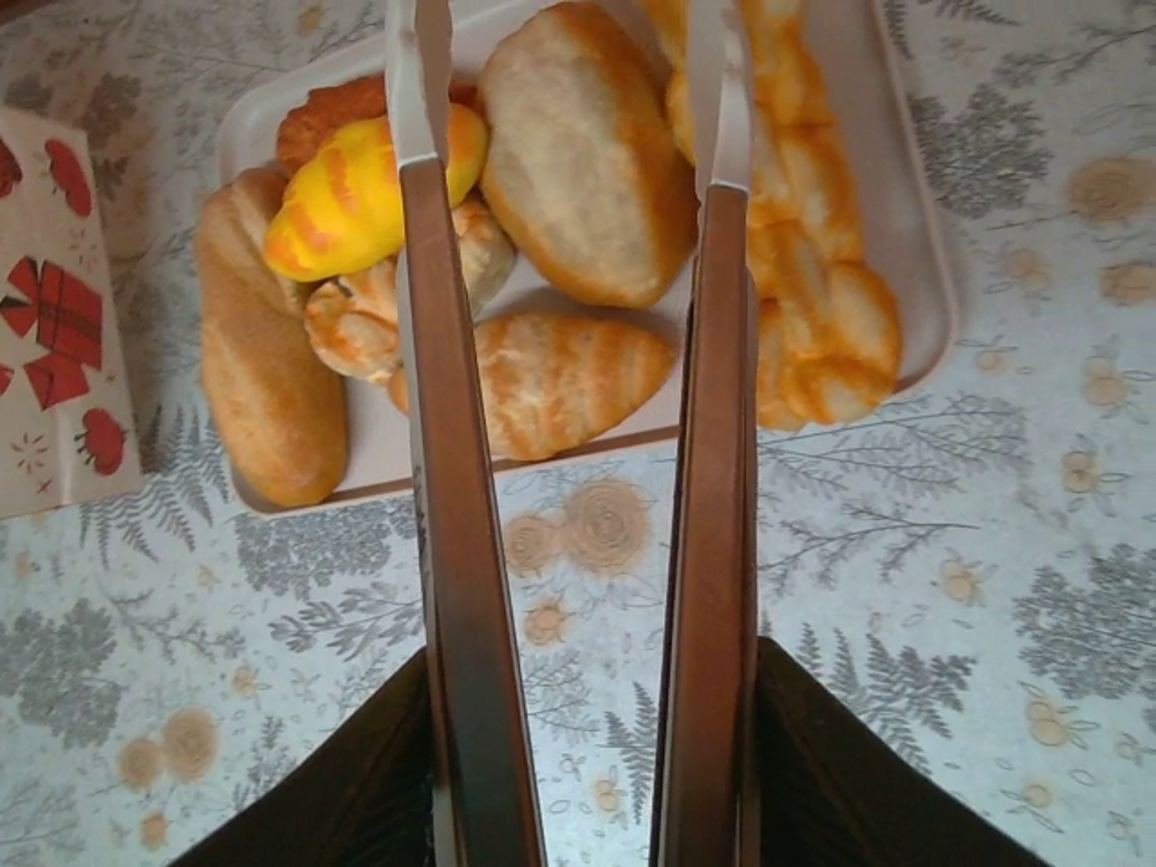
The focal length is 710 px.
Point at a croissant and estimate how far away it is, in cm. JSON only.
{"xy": [564, 378], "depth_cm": 30.6}
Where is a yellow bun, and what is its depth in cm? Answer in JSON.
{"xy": [338, 224], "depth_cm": 31.0}
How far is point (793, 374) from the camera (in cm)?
28.0
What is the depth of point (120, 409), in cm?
42.0
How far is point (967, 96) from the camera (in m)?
0.30
